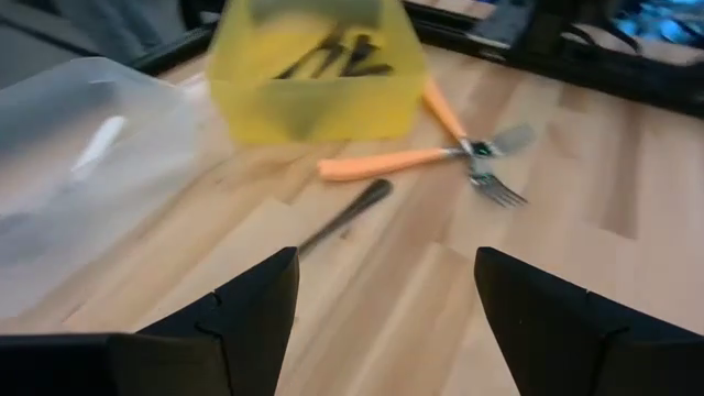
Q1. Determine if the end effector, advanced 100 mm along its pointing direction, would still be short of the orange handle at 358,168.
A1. Yes

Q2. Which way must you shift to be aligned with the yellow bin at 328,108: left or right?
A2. Left

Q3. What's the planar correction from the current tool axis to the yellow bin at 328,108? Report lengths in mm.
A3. Left 34 mm and up 26 mm

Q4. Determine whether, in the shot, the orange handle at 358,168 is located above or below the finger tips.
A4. Above

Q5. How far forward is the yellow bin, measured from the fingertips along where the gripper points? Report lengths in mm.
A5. 216 mm

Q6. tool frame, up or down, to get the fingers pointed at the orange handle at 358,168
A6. Down

